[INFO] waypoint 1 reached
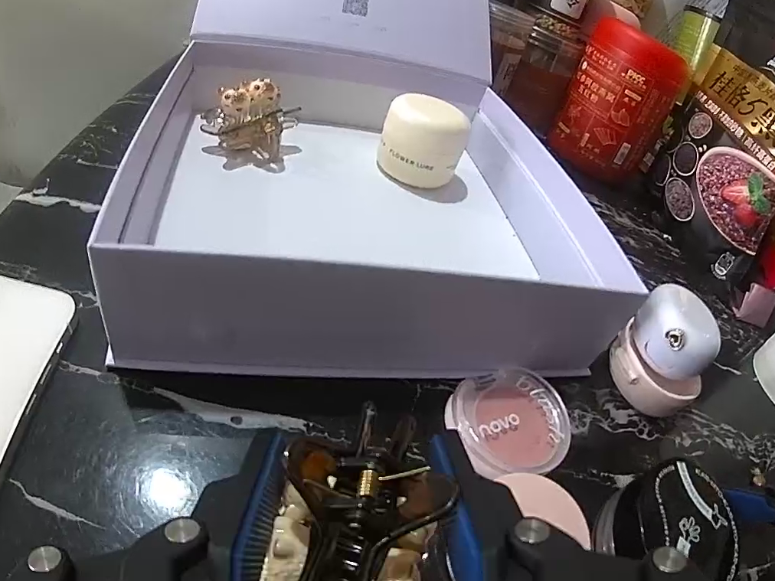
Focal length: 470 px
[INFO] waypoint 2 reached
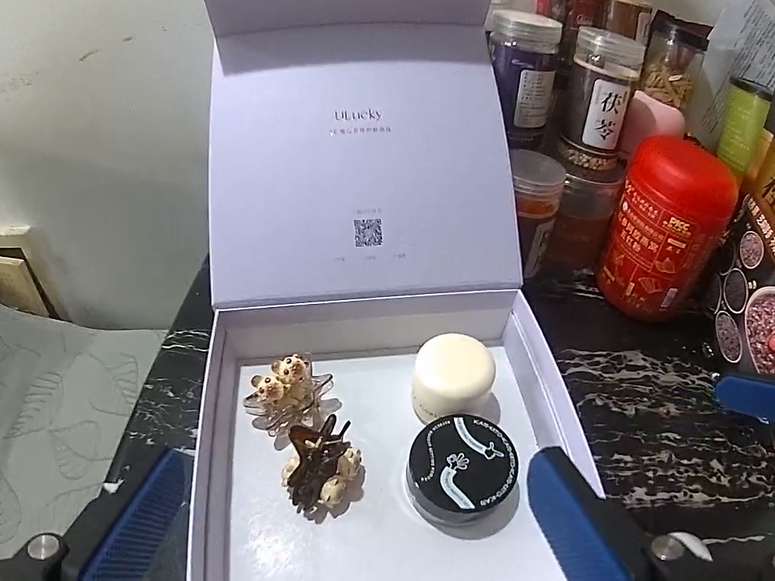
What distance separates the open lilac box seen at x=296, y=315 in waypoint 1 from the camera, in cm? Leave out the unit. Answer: 16
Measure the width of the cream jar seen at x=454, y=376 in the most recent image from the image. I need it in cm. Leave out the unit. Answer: 6
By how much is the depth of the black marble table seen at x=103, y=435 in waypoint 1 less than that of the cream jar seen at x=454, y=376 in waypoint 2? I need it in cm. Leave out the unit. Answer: 14
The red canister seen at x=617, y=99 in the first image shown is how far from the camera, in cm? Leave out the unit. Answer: 35
